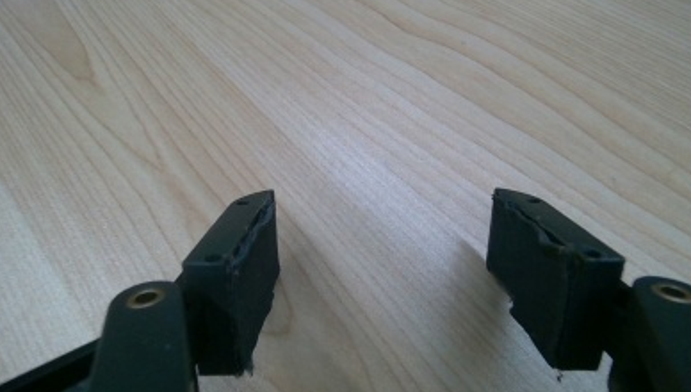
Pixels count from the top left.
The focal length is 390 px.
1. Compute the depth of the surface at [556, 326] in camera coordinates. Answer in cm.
About 6.8 cm
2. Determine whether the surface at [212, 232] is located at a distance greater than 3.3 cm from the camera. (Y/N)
Y
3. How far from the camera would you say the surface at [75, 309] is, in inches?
About 4.1 in
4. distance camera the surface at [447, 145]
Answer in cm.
About 12.9 cm
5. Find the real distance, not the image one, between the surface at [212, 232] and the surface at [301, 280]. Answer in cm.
About 4.0 cm
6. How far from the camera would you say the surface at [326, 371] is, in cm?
About 9.6 cm
